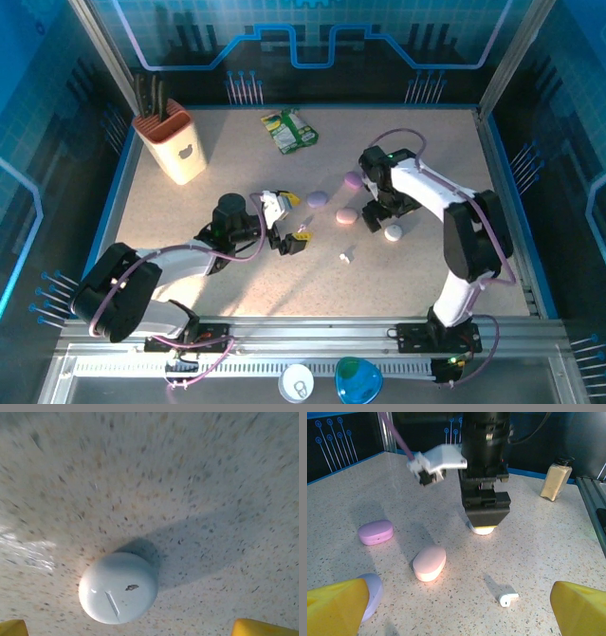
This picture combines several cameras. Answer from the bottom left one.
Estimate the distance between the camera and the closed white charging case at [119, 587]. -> It's roughly 13 cm from the lens.
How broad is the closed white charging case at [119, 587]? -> That'd be about 5 cm.
